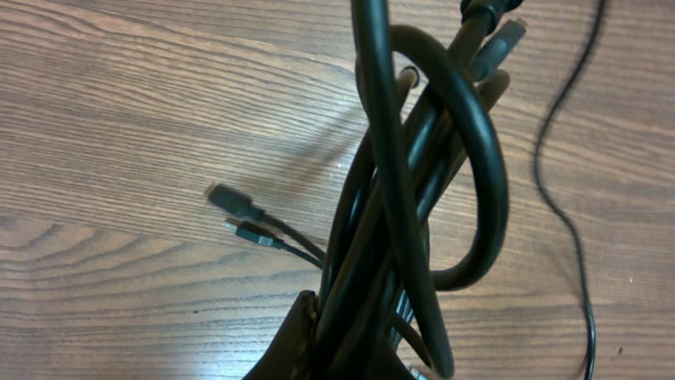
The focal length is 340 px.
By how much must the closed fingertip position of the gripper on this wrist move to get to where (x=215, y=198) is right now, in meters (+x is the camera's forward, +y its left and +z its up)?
(0.172, 0.095, 0.027)

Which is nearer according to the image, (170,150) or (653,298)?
(170,150)

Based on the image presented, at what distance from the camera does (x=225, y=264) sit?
0.882ft

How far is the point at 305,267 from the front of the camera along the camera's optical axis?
0.904 feet

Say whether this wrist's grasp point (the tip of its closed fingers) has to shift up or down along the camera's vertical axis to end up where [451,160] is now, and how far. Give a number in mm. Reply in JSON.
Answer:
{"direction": "up", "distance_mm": 39}

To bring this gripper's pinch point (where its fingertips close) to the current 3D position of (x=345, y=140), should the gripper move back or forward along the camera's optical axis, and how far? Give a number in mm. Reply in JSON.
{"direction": "forward", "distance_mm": 183}

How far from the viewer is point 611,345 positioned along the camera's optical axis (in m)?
0.309

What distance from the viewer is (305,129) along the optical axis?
0.900 feet

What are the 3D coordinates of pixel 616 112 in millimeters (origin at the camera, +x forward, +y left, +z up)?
(306, -251, 71)

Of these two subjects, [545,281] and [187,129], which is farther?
[545,281]

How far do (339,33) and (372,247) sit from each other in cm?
25.5

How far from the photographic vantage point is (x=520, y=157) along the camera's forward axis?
29.6 centimetres

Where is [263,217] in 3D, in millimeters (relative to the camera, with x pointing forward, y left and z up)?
(271, 60, -21)

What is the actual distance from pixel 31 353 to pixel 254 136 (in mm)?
232

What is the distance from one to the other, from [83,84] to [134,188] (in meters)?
0.086

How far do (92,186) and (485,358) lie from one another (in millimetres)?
350

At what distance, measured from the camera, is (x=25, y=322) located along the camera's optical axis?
253mm

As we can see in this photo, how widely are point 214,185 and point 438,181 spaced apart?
23.4 centimetres

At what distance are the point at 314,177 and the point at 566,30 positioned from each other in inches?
10.16

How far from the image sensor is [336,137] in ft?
0.910

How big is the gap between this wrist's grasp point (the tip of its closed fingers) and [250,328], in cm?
20.4

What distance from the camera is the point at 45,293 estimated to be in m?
0.254

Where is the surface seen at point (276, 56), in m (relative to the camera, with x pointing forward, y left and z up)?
(0.271, 0.049, 0.106)

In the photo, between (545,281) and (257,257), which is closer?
(257,257)

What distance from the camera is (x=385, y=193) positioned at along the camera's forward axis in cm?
6.0
